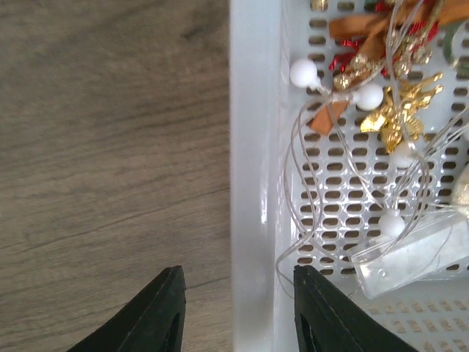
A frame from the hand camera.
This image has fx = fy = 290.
<question>If the image is cropped to the columns between its left edge and the ornament near (385, 120)'s center, is the small white bead near (303, 70)'s center inside the crop?</question>
<answer>Yes.</answer>
<question>With x increasing to the right across the image, is the x-coordinate of the small white bead near (303, 70) greater than that of the ornament near (385, 120)?</question>
<answer>No.</answer>
<question>If this photo were printed on thin paper and viewed from the printed side, on which side would the white basket near (422, 325) be: right or left?</question>
<answer>Right.</answer>
